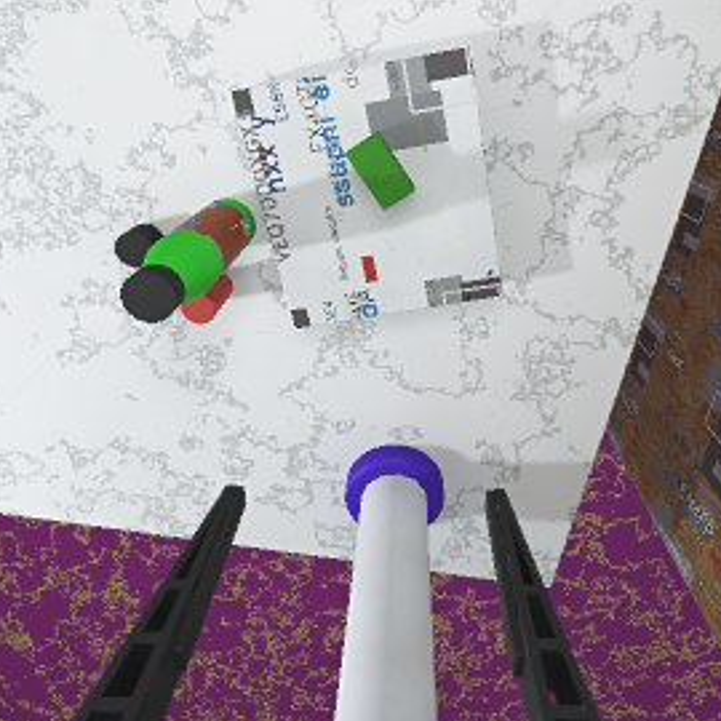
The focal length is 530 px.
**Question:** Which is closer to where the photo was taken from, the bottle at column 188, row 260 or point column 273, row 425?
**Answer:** The bottle at column 188, row 260

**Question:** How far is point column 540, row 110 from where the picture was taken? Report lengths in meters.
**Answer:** 0.337m

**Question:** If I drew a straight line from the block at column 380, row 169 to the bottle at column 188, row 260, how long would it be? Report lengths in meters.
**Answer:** 0.132m

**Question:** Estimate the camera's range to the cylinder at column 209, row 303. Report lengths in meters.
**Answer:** 0.400m

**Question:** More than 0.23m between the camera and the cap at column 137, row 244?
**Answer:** Yes

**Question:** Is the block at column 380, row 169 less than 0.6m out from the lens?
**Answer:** Yes

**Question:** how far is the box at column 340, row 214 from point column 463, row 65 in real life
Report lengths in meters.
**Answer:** 0.134m

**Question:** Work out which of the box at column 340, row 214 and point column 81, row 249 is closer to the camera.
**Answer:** The box at column 340, row 214

